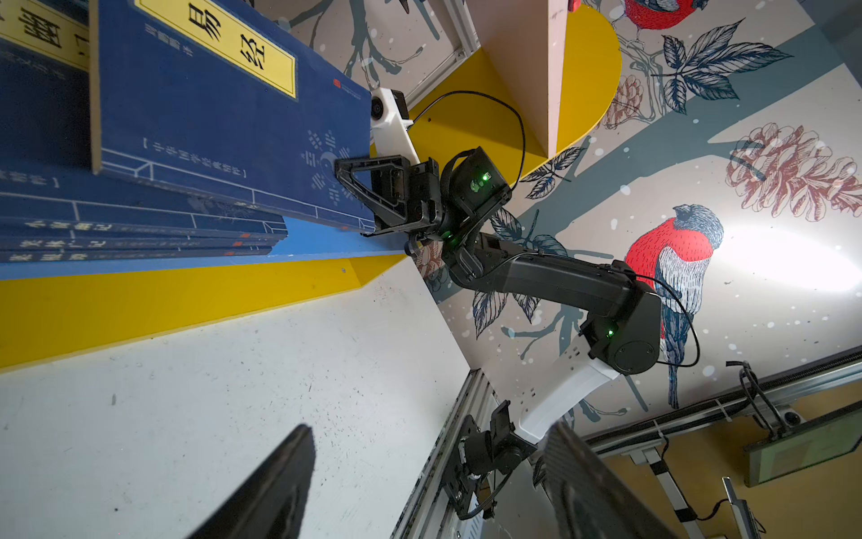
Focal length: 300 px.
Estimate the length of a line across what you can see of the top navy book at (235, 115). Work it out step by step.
Physical size: about 19.5 cm
Endpoints: (92, 115), (369, 115)
Size in pixels = 369 - 92 = 277 px
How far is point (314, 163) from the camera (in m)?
0.232
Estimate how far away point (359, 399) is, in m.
0.455
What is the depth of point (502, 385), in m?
0.886
